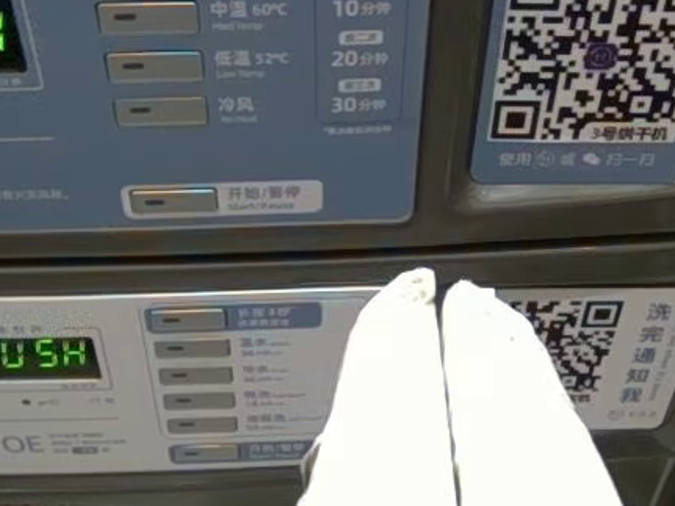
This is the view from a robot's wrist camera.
The image puts the surface at (7, 323) at a depth of 36.8 centimeters.
The segment joining the surface at (270, 257) and the surface at (620, 141) has a length of 12.1 centimeters.
The surface at (620, 141) appears at a camera distance of 33.9 centimeters.
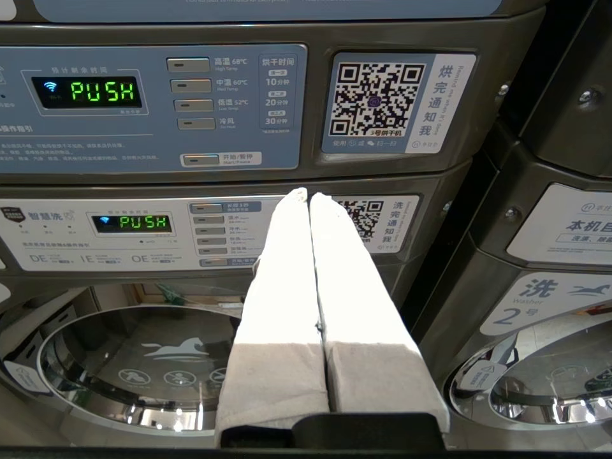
The image puts the surface at (372, 91) at a depth of 30.9 centimeters.
The segment joining the surface at (62, 364) and the round washer doors at (136, 363) has a length of 12.5 centimeters.
The round washer doors at (136, 363) appear at a camera distance of 63.5 centimeters.
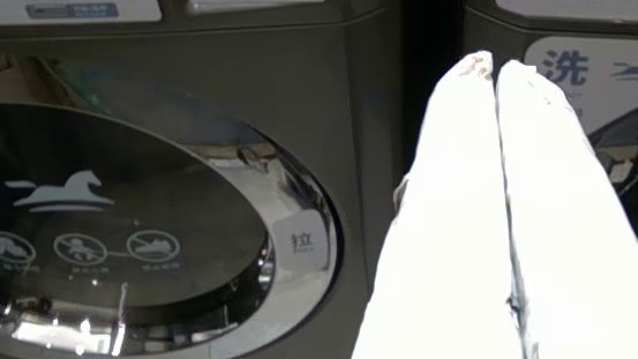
The image puts the surface at (136, 133) at a depth of 69.4 centimeters.
The segment joining the surface at (173, 321) and the surface at (27, 27) has a length of 46.3 centimeters.
The surface at (278, 27) appears at a camera distance of 57.7 centimeters.
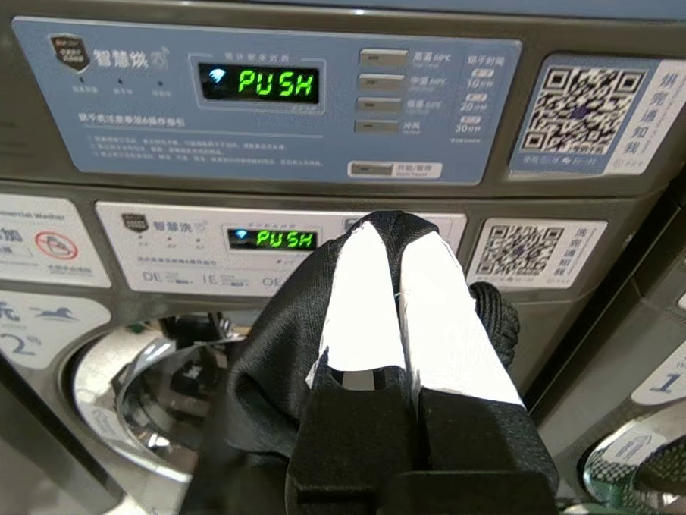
The image puts the white washer panel at (205, 247) at a depth of 39.4 centimeters.
The segment joining the blue dryer panel at (264, 102) and the white washer panel at (205, 247) has a length of 14.4 centimeters.
The QR sticker at (584, 110) appears at a camera distance of 31.2 centimeters.
